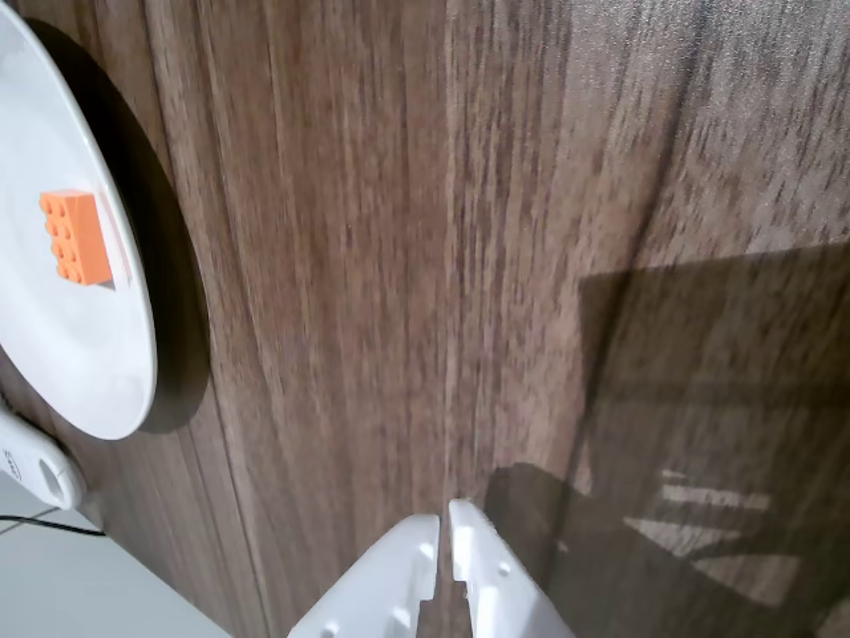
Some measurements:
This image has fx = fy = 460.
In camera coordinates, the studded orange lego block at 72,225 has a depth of 15 centimeters.
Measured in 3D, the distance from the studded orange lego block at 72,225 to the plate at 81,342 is 7 centimeters.
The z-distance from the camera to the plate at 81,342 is 20 centimeters.
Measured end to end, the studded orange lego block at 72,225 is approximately 3 centimeters.
